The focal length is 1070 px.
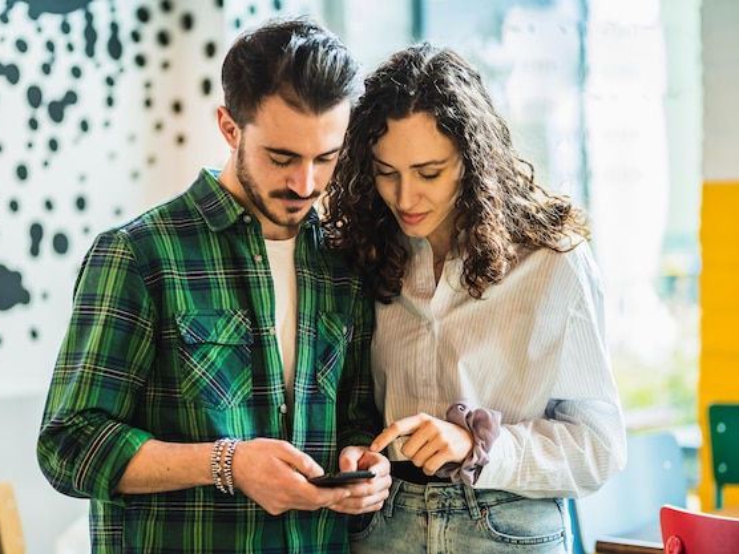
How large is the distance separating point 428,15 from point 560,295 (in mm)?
3331

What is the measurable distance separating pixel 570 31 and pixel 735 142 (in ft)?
3.52

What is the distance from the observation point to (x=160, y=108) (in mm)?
4520

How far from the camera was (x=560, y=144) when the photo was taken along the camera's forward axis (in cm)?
493

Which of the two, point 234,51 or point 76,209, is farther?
point 76,209

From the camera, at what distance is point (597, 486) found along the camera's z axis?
2082 millimetres

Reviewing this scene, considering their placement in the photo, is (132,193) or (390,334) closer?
(390,334)

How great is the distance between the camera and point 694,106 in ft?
15.7

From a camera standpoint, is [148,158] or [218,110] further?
[148,158]

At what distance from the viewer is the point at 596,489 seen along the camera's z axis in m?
2.10

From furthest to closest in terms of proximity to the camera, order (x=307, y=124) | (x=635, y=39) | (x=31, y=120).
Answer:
(x=635, y=39), (x=31, y=120), (x=307, y=124)

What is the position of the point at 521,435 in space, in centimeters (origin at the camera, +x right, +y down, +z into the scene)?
(28, 30, 199)

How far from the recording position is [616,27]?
15.9ft

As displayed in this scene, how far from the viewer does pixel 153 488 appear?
1.78 meters

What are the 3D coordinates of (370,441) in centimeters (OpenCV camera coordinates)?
(0, 32, 204)

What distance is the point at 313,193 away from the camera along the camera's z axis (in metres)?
1.90

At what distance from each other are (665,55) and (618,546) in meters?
2.98

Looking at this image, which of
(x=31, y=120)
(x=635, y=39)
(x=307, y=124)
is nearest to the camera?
(x=307, y=124)

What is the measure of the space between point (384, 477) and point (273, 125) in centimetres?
64

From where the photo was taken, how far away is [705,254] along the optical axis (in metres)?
4.19

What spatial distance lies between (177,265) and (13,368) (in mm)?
2365

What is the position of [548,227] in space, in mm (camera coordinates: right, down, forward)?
(360, -99, 2143)

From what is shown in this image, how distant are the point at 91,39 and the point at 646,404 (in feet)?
9.88
